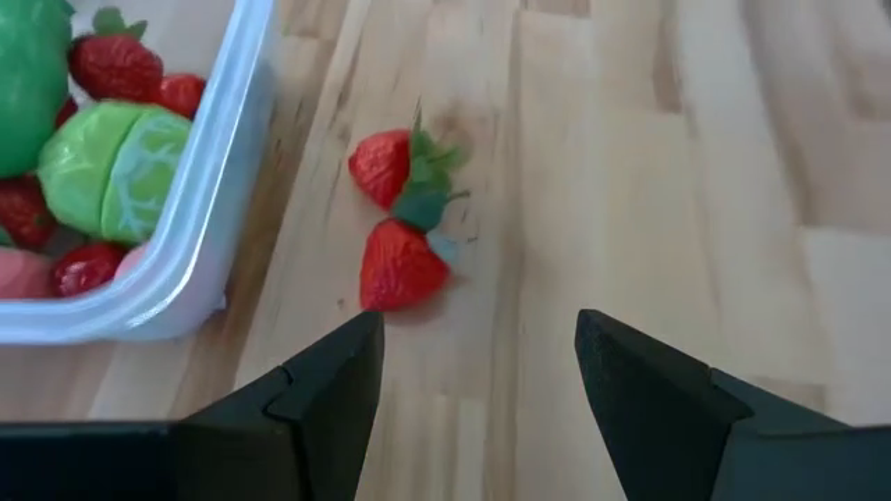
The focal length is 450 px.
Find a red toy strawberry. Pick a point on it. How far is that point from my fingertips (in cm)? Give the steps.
Where the fingertips would meet: at (491, 334), depth ~ 11.0 cm
Red toy strawberry: at (404, 269), depth ~ 15.1 cm
Ahead = object depth - fingertip depth = 15.1 - 11.0 = 4.1 cm
Right of the fingertips ~ -2.5 cm
Down from the fingertips ~ -1.4 cm
Total distance = sqrt(ahead**2 + right**2 + down**2) = sqrt(4.1**2 + (-2.5)**2 + (-1.4)**2) = 5.0 cm
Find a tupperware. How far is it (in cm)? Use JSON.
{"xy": [156, 304], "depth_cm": 10.1}
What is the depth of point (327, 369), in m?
0.073
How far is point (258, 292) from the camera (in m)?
0.169
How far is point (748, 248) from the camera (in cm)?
19.5
